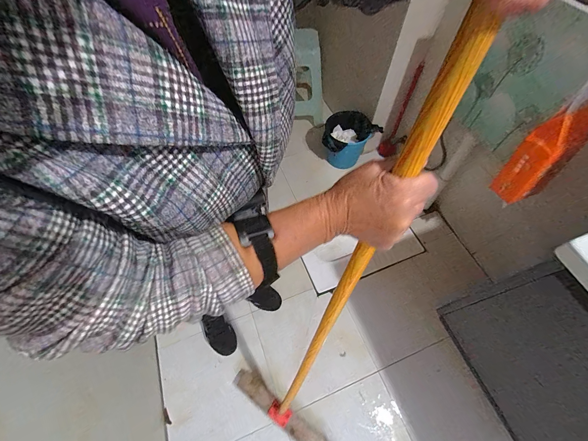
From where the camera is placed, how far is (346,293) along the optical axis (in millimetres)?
425

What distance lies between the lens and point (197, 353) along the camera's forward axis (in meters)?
1.080

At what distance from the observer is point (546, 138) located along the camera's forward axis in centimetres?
100.8

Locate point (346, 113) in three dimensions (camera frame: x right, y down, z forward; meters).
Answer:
(0.336, -0.683, 1.709)

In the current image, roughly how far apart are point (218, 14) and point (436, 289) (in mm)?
1588

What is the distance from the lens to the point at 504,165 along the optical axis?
1.182 m

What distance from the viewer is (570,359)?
568 mm

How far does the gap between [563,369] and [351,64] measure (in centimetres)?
156.3

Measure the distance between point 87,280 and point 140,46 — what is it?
146 mm

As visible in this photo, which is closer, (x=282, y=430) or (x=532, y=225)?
(x=282, y=430)

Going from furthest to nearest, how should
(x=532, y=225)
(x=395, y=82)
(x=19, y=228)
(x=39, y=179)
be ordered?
(x=395, y=82)
(x=532, y=225)
(x=19, y=228)
(x=39, y=179)

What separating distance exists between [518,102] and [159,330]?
1.535 m

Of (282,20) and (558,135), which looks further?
(558,135)

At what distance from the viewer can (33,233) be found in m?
0.144

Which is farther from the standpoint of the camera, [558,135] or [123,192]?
[558,135]

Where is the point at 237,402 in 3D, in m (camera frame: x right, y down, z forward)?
(-0.215, 0.691, 1.012)

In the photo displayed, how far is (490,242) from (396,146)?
0.870 m

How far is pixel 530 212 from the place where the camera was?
1.121m

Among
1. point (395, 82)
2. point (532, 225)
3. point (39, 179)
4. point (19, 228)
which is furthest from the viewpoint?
point (395, 82)

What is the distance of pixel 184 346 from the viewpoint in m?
1.082

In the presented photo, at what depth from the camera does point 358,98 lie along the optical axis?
163.0 centimetres

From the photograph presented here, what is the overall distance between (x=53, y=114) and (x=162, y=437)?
1204 mm

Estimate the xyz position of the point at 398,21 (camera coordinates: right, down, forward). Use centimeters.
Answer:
(45.9, -87.5, 117.7)
